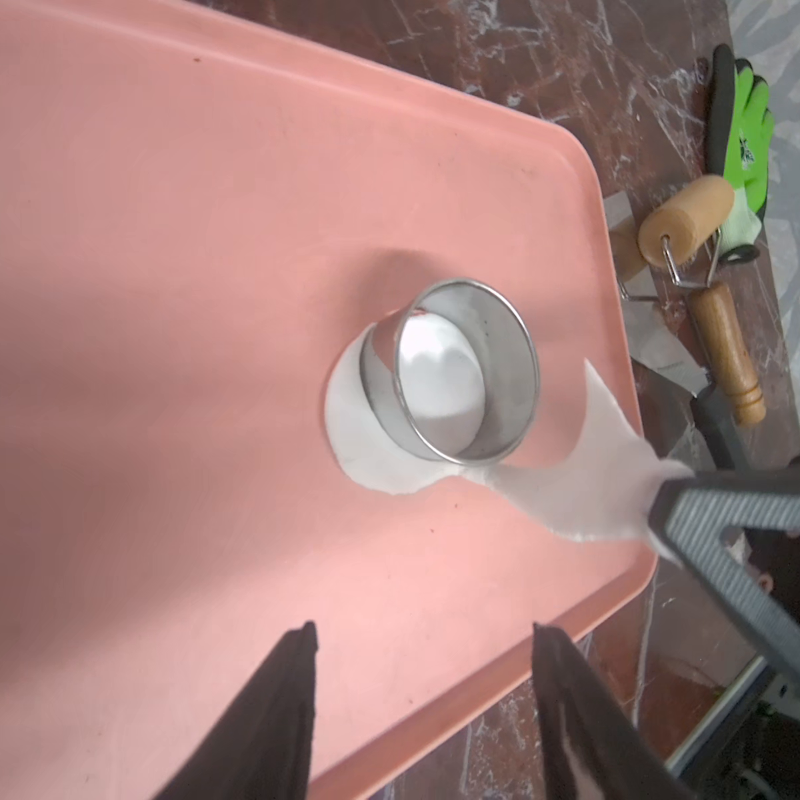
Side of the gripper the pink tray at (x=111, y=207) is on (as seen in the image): left
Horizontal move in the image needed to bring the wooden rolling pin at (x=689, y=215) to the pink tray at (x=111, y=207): left.
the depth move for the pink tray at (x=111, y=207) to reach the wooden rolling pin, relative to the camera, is farther
